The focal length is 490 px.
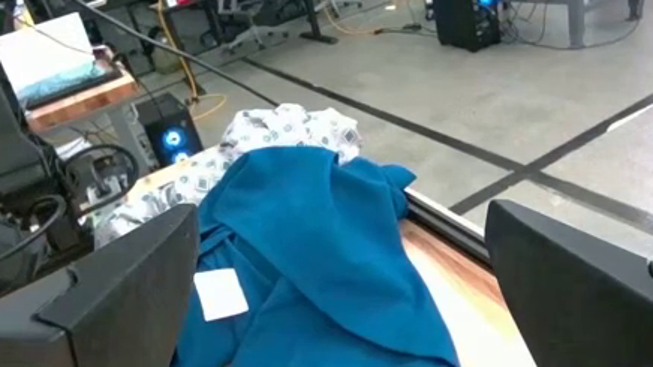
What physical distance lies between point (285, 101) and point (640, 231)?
2.501m

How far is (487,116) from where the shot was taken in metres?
2.634

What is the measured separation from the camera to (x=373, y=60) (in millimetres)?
3903

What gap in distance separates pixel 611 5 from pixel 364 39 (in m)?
1.967

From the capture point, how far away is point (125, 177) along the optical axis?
2.518 feet

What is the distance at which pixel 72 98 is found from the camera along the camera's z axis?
1.552 meters

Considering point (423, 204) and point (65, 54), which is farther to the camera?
point (65, 54)

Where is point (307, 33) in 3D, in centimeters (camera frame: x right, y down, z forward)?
(-19.8, -158.6, 507.5)

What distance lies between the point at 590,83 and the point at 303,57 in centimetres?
256.4

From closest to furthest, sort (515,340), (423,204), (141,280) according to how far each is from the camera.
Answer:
(141,280) → (515,340) → (423,204)

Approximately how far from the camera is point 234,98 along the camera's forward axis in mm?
3815

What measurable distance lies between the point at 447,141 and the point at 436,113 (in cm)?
35.7

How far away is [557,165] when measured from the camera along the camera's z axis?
2.101 m

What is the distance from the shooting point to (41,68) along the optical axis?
169.3 cm

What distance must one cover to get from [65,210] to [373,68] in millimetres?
3341

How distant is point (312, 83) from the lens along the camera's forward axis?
12.510ft

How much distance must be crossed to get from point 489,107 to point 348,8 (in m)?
2.890

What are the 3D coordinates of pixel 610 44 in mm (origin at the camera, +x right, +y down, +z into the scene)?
(1743, -857, 2997)

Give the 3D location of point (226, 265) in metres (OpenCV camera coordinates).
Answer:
(-0.094, 0.077, 0.461)

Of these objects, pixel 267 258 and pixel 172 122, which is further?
pixel 172 122

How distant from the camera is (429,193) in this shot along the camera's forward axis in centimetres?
215.2

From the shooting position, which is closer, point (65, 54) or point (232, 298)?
point (232, 298)

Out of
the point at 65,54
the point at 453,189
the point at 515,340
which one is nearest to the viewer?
the point at 515,340
